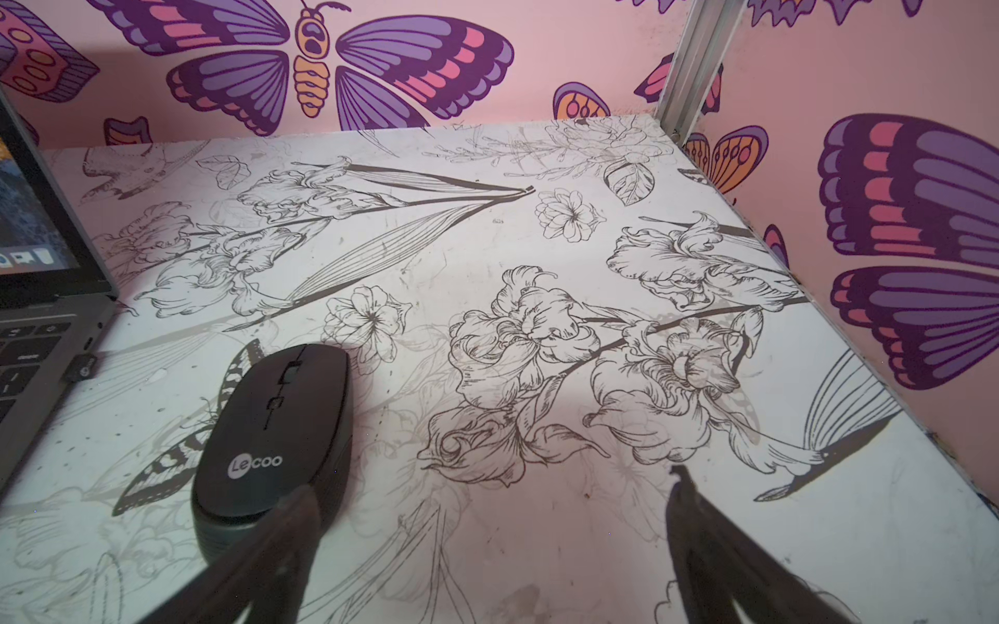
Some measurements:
How far forward is the black mouse, measured from the fingertips along where the gripper points (cm)? Round it.
Answer:
5cm.
The black mouse - right of the hand or not? Write 1 for yes and 0 for no.
Answer:
0
Can you tell how far the wireless mouse receiver is from the camera (cm)? Round it.
Answer:
19cm.
Give me the side offset to the wireless mouse receiver, measured from the fingertips. Answer in cm. Round it.
Answer:
23cm left.
